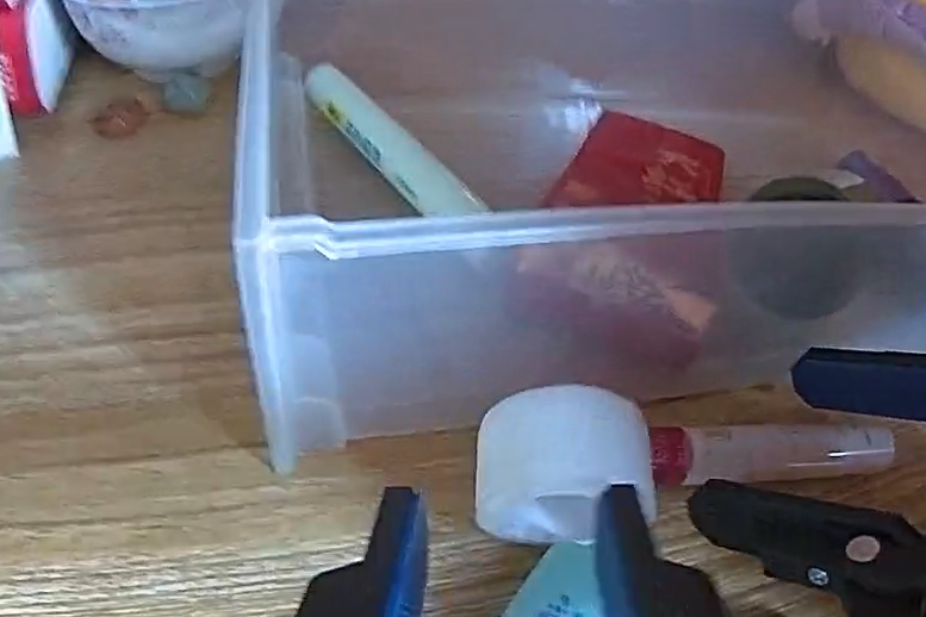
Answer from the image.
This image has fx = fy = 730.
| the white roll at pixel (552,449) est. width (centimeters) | 3.7 |
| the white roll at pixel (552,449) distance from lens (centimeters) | 14.8 |
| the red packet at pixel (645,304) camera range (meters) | 0.161 |
